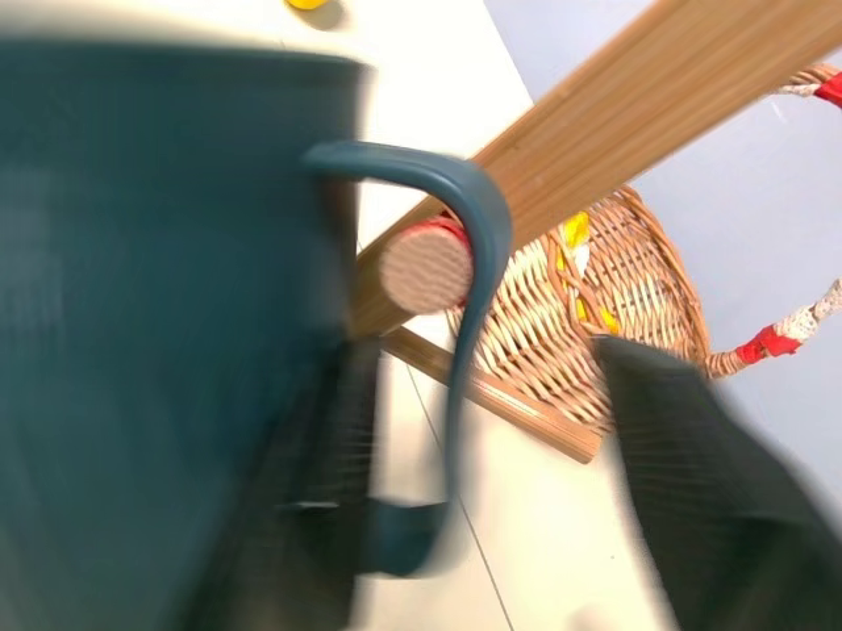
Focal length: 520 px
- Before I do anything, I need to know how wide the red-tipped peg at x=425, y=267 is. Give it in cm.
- 1.6cm, roughly.
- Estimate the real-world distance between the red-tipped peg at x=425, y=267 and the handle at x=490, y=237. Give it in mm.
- I'd say 12mm.
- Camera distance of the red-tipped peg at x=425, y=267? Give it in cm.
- Its depth is about 8.6cm.
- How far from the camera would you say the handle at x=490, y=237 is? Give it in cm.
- Around 7.9cm.
